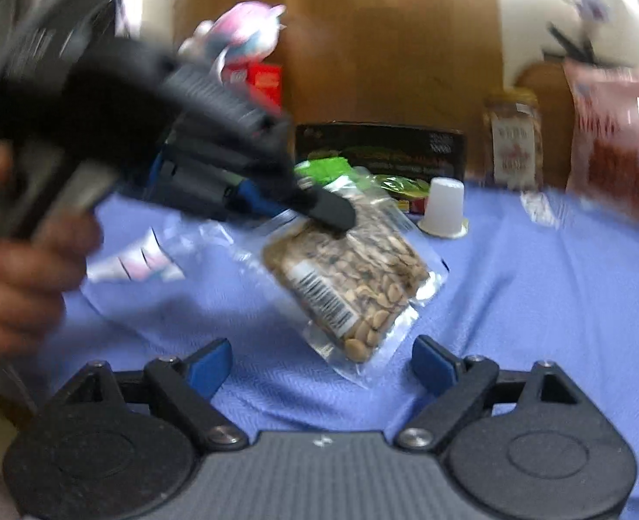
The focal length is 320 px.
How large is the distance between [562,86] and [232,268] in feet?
1.84

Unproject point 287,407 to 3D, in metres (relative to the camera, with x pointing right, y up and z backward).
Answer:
(-0.013, -0.058, -0.118)

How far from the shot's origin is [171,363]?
0.293 ft

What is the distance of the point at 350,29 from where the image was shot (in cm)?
48.2

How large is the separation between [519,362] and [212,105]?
173 millimetres

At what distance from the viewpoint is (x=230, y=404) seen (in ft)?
0.39

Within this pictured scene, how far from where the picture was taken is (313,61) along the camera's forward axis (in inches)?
21.32

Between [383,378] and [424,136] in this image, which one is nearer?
[383,378]

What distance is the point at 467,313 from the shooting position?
161 mm

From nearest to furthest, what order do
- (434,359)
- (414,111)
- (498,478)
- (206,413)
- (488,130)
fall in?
(498,478)
(206,413)
(434,359)
(488,130)
(414,111)

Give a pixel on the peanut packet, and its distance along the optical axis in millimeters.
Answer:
(364,282), 149 millimeters

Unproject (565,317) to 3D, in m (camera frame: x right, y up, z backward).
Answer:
(0.148, -0.034, -0.150)

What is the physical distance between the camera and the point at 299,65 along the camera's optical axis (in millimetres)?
558

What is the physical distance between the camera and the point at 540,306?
16.2 cm

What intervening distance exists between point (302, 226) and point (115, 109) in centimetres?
10.0

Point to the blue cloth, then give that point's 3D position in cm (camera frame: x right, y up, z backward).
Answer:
(546,290), at (14.9, -2.0, -17.4)

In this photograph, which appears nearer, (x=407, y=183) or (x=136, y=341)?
(x=136, y=341)

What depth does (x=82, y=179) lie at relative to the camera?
0.10 meters

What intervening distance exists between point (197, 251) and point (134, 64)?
18.3 cm
